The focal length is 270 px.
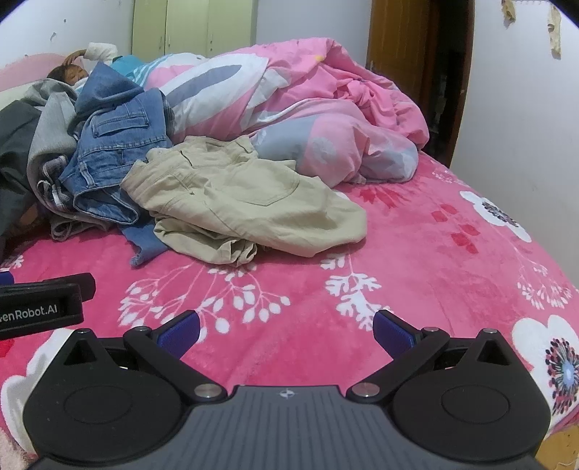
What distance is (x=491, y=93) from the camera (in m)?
1.19

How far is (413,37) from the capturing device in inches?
68.71

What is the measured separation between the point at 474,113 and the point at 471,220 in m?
1.57

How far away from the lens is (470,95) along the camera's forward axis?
142.7cm

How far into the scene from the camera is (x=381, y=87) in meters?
0.88

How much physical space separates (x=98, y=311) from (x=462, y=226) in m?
0.68

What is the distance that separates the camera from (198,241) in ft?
1.25

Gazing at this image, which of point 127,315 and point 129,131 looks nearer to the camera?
point 127,315

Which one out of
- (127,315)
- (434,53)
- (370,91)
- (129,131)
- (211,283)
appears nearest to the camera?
(127,315)

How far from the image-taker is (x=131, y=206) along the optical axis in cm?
40.4

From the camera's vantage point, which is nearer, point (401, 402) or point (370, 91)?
point (401, 402)

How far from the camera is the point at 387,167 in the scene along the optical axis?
2.055 feet

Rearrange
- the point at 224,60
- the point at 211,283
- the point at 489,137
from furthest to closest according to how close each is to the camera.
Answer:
the point at 489,137 → the point at 224,60 → the point at 211,283

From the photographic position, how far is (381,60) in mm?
1787

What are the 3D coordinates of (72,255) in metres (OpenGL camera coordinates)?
(-0.361, -0.013, -0.346)

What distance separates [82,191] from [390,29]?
252.9cm

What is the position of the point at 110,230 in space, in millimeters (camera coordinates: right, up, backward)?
(-323, 31, -416)

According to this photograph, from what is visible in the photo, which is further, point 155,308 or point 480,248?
point 480,248

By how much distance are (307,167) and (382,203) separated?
0.18 metres

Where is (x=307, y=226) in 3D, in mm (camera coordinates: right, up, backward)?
(28, 30, -375)

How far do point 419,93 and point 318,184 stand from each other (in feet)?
8.56

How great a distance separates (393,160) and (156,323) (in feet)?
2.06

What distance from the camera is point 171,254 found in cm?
37.7
